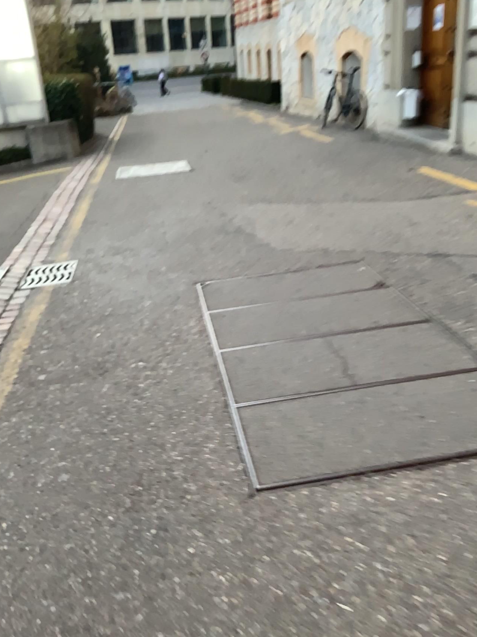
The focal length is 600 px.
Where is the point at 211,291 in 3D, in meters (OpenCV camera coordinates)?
(-0.18, -0.18, 3.96)

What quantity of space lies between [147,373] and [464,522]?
5.36 feet

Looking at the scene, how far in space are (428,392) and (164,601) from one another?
1.42m

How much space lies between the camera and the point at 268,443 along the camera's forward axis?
2312mm

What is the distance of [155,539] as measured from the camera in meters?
1.89

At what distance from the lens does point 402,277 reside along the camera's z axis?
382cm

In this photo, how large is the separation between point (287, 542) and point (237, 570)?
0.18 metres

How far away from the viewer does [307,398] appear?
2601 millimetres

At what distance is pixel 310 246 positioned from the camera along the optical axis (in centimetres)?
441

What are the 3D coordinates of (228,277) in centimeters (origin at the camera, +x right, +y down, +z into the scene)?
(-7, -29, 418)

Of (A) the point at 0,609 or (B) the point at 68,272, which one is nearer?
(A) the point at 0,609

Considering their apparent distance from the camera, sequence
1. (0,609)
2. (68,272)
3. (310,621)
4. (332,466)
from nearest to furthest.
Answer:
(310,621)
(0,609)
(332,466)
(68,272)

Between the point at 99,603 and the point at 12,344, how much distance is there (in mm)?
2051

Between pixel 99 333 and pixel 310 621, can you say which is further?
pixel 99 333

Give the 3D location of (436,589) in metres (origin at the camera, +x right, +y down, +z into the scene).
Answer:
(0.52, 0.72, 1.61)

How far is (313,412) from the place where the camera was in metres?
2.49

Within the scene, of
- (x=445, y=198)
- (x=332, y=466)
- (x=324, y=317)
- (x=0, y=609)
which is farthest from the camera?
(x=445, y=198)

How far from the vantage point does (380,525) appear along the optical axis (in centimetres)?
185

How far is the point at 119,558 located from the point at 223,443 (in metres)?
0.64

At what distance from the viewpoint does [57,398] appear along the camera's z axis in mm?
2784

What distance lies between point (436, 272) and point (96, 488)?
2.62m

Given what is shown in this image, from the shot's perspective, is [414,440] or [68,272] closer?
[414,440]

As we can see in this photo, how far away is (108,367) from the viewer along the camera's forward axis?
10.0ft
